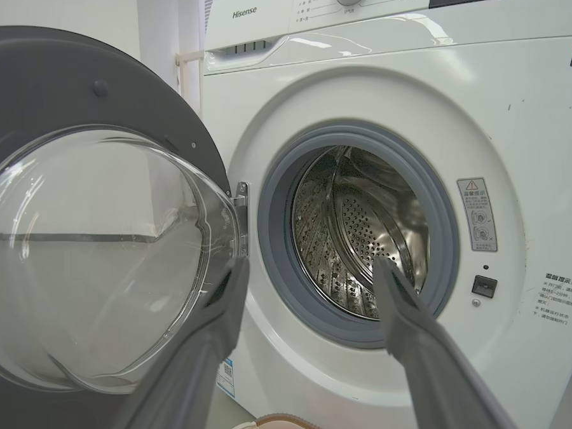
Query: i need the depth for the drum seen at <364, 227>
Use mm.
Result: ~740 millimetres
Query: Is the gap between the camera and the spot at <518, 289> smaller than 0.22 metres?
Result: no
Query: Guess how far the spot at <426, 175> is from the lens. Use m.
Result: ~0.349 metres
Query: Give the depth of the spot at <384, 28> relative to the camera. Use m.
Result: ~0.339 metres
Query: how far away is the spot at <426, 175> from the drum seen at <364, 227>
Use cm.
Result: ~39.9 centimetres
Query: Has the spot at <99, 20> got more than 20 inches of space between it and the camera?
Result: yes
